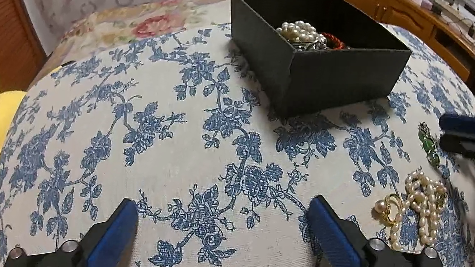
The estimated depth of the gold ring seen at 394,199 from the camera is 112 millimeters.
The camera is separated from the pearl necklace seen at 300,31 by 187 millimeters.
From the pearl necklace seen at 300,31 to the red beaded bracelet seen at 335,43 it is 44 millimeters.
